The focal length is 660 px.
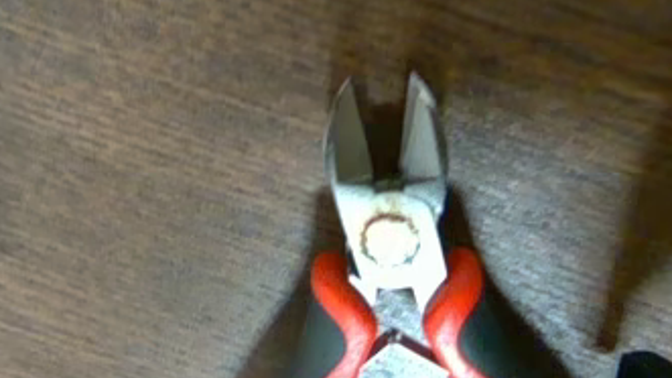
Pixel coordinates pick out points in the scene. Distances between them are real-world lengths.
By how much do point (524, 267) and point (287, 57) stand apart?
48 millimetres

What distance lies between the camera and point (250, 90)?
95 millimetres

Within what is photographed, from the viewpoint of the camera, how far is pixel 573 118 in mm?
95

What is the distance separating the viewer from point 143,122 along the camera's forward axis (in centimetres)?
9.8

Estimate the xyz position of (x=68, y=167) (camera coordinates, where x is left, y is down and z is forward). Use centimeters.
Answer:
(4.2, -0.3, 10.1)

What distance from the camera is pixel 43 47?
0.308ft

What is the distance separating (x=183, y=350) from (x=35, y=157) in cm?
4.1

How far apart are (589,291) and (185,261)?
63 millimetres

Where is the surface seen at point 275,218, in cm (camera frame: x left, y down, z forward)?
(1.0, 0.4, 10.3)

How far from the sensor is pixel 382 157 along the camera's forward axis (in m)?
0.097

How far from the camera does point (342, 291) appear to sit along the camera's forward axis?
98 mm

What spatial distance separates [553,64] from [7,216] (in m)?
0.088

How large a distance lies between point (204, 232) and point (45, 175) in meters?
0.027

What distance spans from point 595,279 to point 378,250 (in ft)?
0.118

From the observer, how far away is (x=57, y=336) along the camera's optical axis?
114 mm

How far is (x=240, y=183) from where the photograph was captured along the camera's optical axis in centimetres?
10.1

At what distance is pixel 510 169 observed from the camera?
0.322 feet

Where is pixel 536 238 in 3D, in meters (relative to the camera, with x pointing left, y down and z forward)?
(-0.030, 0.007, 0.102)
